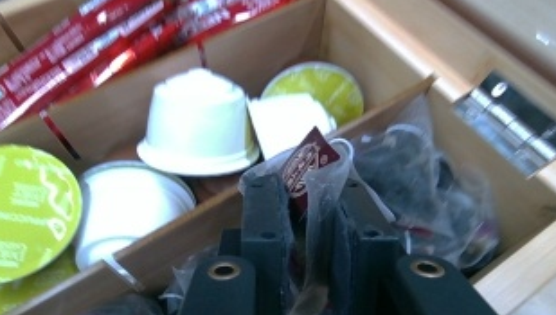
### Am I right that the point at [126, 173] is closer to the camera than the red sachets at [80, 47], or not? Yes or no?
yes

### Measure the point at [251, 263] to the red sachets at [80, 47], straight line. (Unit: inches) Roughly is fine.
6 in

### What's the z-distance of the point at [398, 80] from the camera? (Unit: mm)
175 mm

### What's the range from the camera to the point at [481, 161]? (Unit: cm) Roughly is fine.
15 cm

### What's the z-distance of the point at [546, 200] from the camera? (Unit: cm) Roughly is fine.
14 cm

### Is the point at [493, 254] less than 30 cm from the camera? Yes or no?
yes

